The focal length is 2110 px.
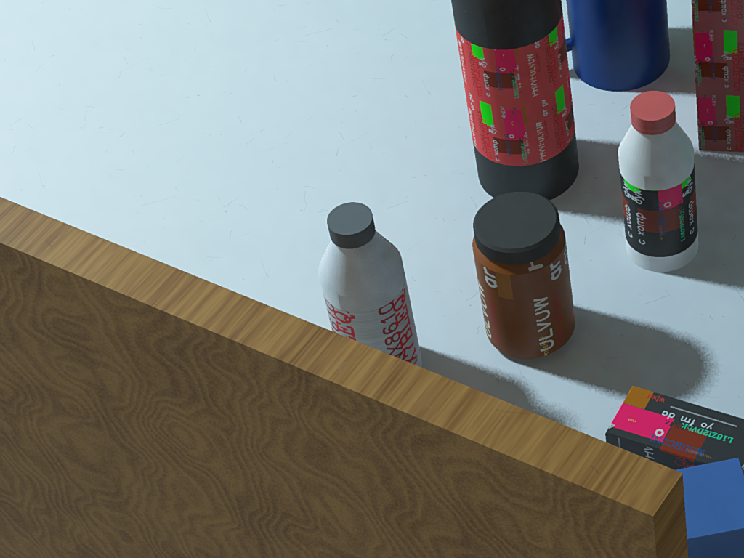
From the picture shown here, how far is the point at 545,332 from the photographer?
1.431 m

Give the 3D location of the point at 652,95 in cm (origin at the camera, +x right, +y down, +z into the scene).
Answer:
(18.8, -12.3, 142.2)

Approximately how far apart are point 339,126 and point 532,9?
26.4 cm

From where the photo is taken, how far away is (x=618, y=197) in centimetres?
155.1

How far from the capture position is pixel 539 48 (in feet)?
4.787

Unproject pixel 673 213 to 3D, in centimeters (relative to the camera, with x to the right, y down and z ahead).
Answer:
(20.8, -4.5, 145.3)

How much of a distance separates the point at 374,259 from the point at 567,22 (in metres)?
0.409

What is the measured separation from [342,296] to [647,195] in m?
0.226

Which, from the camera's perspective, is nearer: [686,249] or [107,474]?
[107,474]

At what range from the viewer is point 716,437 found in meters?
1.333

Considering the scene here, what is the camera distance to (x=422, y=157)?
1.613 metres

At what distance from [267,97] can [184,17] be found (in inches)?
5.43

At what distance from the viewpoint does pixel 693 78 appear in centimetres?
162.9

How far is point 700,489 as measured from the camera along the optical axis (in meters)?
1.262

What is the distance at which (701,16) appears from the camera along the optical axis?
1479 mm

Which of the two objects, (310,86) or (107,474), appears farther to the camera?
(310,86)

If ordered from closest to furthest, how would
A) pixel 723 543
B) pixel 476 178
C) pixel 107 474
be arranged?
pixel 107 474 < pixel 723 543 < pixel 476 178

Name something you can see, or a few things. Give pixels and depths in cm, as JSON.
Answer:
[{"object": "bottle", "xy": [367, 285], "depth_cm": 137.5}]
